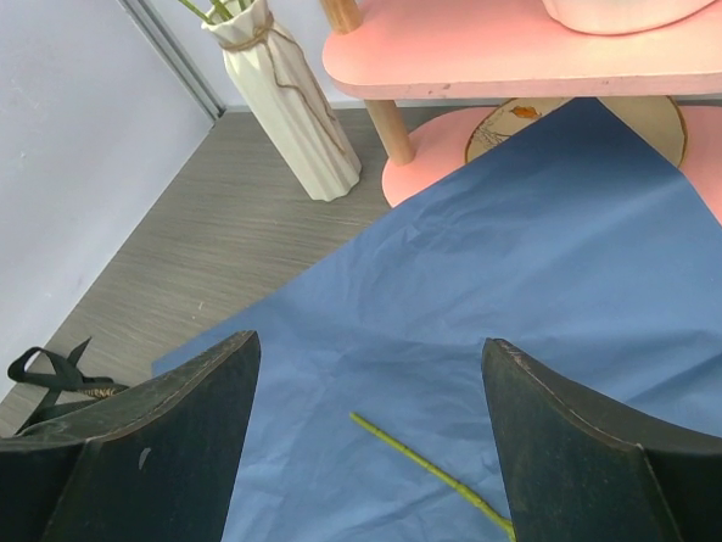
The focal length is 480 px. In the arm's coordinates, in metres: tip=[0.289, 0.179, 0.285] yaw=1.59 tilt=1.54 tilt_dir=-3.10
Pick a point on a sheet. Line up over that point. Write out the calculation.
Sheet: pixel (567, 244)
Spot straight below the gripper: (506, 525)
Gap right in the picture: about 0.092 m
Gap up in the picture: about 0.203 m
Picture right, in the arm's axes = (cos(yaw), sin(yaw)) = (cos(1.59), sin(1.59)) = (-0.019, 1.000)
Picture up, in the arm's axes = (-sin(yaw), cos(yaw)) = (-1.000, -0.019)
Move = gap right * picture right + gap up * picture up = 0.092 * (-0.019, 1.000) + 0.203 * (-1.000, -0.019) = (-0.205, 0.088) m
New position = tip + move = (0.289, 0.179) + (-0.205, 0.088) = (0.084, 0.267) m
Distance to move = sqrt((-0.205)^2 + 0.088^2) = 0.223 m
Lined up to begin with (within 0.02 m)? 0.223 >= 0.02, so no
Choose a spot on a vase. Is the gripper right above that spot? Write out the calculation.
Vase: pixel (268, 67)
Spot straight below the gripper: (506, 525)
Gap right in the picture: about -0.141 m
Gap up in the picture: about 0.389 m
Picture right, in the arm's axes = (cos(yaw), sin(yaw)) = (cos(1.59), sin(1.59)) = (-0.019, 1.000)
Picture up, in the arm's axes = (-sin(yaw), cos(yaw)) = (-1.000, -0.019)
Move = gap right * picture right + gap up * picture up = -0.141 * (-0.019, 1.000) + 0.389 * (-1.000, -0.019) = (-0.386, -0.148) m
New position = tip + move = (0.289, 0.179) + (-0.386, -0.148) = (-0.097, 0.031) m
Distance to move = sqrt((-0.386)^2 + (-0.148)^2) = 0.413 m
Lined up (within 0.02 m)? 0.413 >= 0.02, so no
